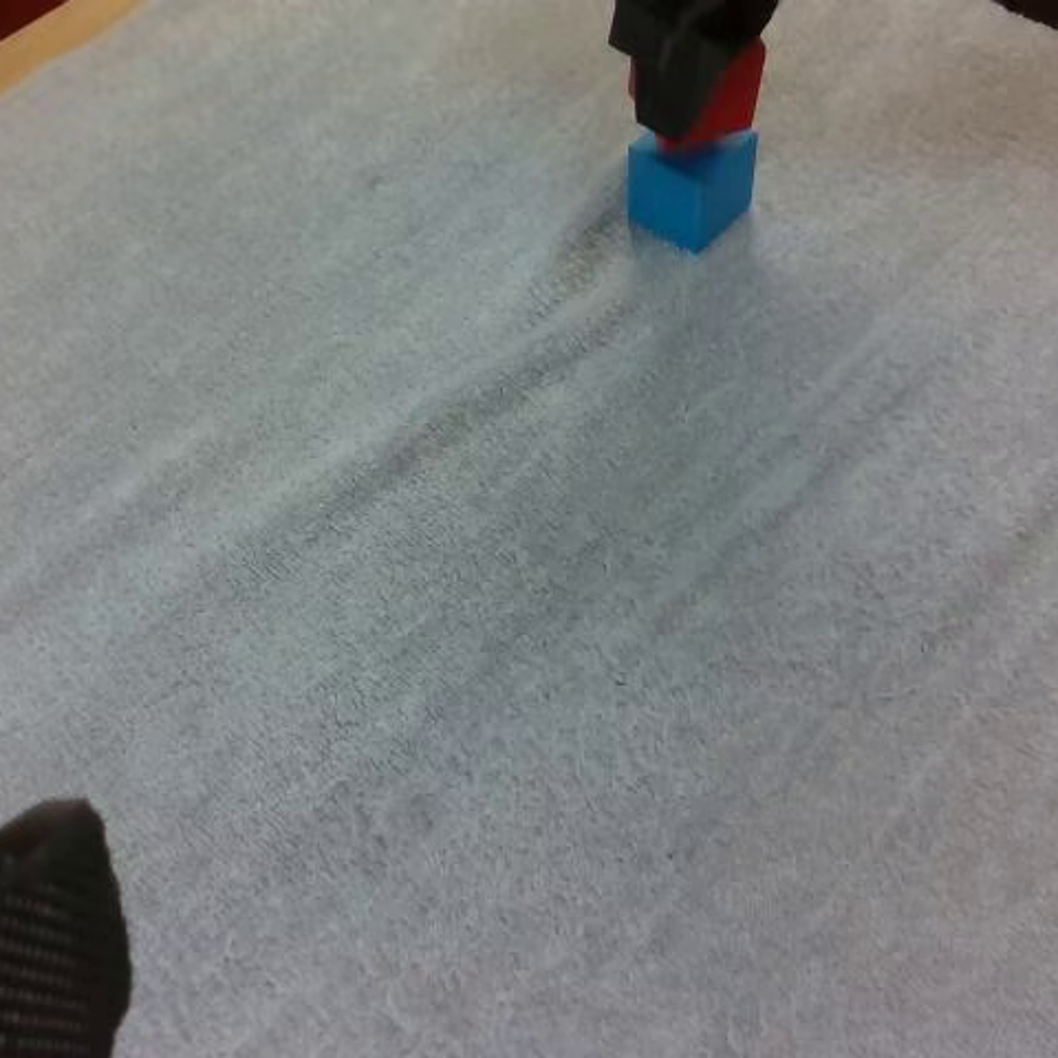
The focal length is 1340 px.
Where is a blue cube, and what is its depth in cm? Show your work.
Location: (686, 197)
Edge pixels: (629, 192), (750, 192)
Apparent size = 750 - 629 = 121 px
True size ≈ 5.3 cm
Depth = focal length · true size / apparent size = 1340 · 5.3 / 121 = 58.7 cm
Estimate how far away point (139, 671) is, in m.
0.480
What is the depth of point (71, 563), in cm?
50.9
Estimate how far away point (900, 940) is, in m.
0.414
